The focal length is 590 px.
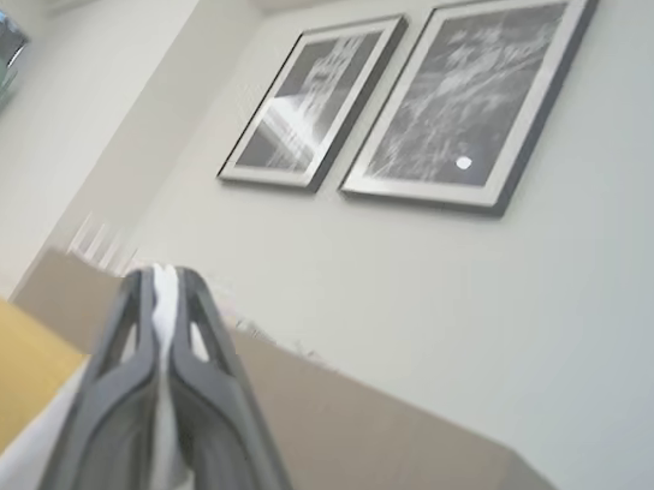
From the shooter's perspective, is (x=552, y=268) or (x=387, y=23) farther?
(x=387, y=23)

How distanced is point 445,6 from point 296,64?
501 millimetres

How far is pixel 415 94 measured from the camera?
5.320 ft

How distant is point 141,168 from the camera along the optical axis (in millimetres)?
2037

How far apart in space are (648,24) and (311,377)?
1.022 meters

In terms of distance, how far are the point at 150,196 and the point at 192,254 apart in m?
0.419

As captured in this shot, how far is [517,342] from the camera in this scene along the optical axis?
116.2 centimetres

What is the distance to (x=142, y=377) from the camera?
7.4 centimetres

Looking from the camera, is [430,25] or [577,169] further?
[430,25]

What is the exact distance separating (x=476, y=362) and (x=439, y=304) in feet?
0.475

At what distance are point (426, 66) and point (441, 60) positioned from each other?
0.132ft

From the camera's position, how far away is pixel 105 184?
1.938m

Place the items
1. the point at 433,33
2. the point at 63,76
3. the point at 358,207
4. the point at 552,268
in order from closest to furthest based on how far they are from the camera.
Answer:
the point at 552,268
the point at 358,207
the point at 433,33
the point at 63,76

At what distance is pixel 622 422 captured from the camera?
3.340 ft

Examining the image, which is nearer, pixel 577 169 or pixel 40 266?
pixel 577 169

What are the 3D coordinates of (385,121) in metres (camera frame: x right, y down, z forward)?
(0.143, -0.322, 1.626)

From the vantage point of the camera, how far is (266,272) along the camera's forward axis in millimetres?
1585

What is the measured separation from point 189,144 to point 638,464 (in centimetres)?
167.0

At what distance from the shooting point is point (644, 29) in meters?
1.395

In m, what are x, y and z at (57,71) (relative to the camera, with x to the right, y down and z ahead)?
(-1.338, -0.891, 2.744)

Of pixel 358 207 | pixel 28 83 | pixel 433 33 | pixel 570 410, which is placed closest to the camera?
pixel 570 410

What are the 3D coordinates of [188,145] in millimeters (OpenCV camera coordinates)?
(-511, -375, 2169)

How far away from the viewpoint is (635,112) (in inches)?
51.25
